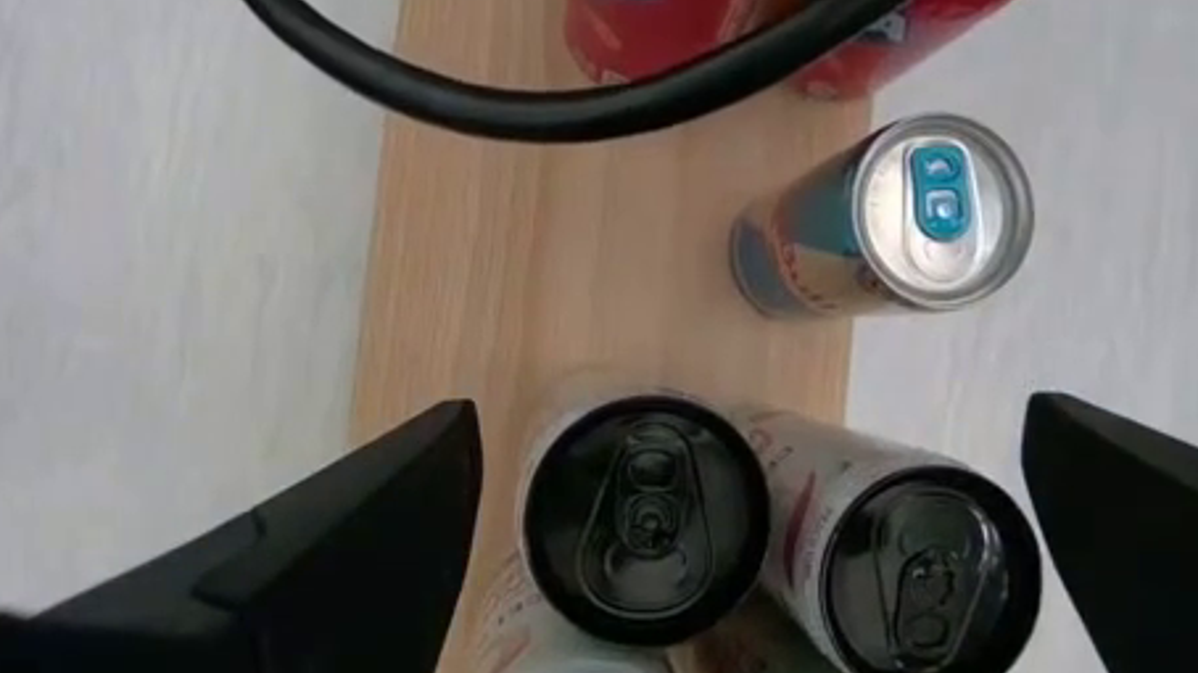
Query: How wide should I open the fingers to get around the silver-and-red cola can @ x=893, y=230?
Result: Around 4.6 cm.
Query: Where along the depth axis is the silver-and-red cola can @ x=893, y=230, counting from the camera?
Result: Around 21.9 cm.
